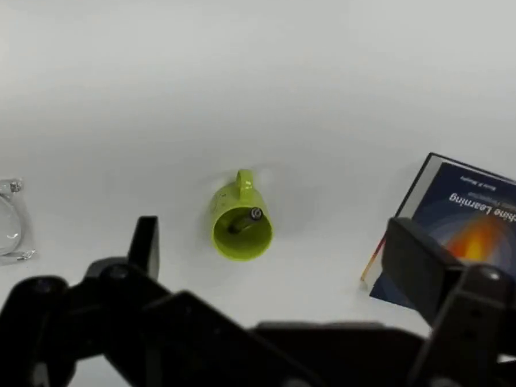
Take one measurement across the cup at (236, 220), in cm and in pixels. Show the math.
True span ≈ 11.6 cm
Opposite edges: (225, 185), (250, 260)
Span in pixels = √((250 - 225)² + (260 - 185)²) = 79 px
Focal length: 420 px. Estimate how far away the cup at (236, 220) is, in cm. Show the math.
Depth = focal length · true span / span in pixels = 420 · 11.6 / 79 = 61.7 cm
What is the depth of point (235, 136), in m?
0.63
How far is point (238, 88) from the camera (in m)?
0.60
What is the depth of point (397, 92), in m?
0.60
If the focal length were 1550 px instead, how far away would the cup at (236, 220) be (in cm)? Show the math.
Depth = focal length · true span / span in pixels = 1550 · 11.6 / 79 = 227.6 cm
